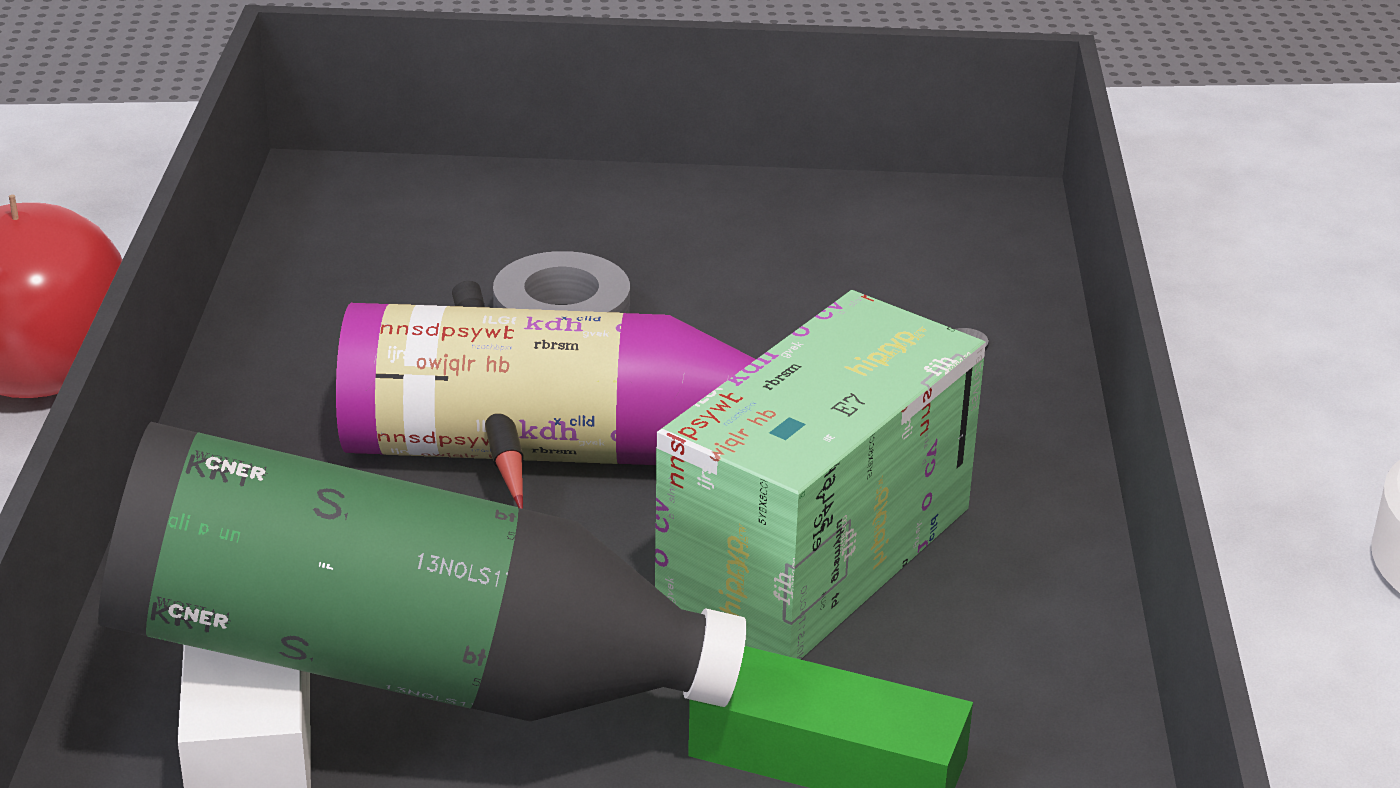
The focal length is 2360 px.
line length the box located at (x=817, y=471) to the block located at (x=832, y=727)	3 inches
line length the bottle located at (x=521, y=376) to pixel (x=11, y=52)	84 inches
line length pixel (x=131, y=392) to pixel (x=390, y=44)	11 inches
